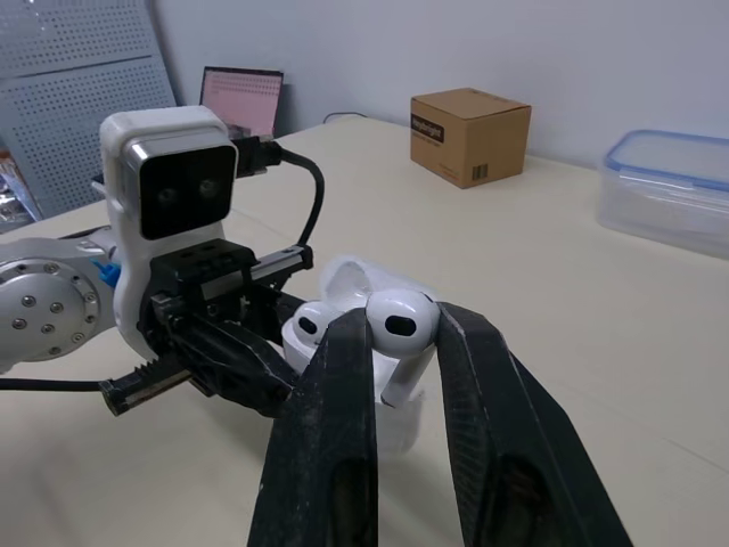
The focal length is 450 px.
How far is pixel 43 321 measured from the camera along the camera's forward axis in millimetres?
212

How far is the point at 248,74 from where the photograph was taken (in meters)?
1.01

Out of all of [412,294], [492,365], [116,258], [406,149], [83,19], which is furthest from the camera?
[83,19]

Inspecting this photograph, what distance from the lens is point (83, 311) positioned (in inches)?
8.76

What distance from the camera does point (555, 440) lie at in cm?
6.1

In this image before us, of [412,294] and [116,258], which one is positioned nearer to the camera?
[412,294]

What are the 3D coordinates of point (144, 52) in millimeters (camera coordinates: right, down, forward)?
(-605, -608, 1200)

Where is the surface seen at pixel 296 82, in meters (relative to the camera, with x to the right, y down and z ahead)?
(-0.148, -0.411, 0.942)

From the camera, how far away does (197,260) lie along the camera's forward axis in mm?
189

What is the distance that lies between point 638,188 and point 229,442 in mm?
425

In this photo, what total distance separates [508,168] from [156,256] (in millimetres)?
509

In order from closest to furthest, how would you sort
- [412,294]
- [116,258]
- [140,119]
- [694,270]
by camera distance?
[412,294] → [140,119] → [116,258] → [694,270]

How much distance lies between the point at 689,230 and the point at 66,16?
4.459ft

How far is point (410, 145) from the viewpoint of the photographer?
66.1 cm

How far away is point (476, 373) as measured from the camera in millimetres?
70

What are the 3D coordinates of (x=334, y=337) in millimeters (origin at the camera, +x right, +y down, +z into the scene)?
(-6, 11, 82)

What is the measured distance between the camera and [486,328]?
0.269ft

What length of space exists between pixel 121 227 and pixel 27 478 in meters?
0.22

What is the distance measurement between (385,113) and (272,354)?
0.75 metres

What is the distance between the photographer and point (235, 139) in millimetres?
193

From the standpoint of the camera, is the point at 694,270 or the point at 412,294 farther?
the point at 694,270

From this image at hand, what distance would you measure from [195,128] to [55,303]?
11.7 centimetres

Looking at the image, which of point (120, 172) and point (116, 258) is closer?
point (120, 172)
